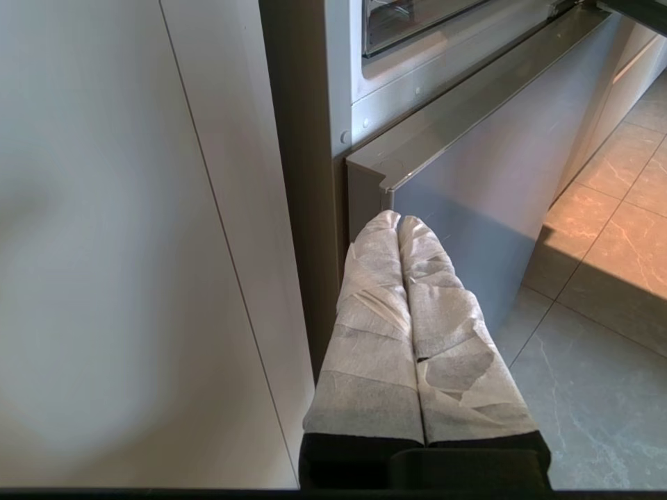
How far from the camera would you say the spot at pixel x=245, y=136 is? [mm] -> Its depth is about 336 mm.
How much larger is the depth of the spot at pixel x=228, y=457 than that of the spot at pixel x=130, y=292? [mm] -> My estimate is 223 mm.
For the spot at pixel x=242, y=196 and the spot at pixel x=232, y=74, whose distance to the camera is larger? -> The spot at pixel x=242, y=196, by depth.
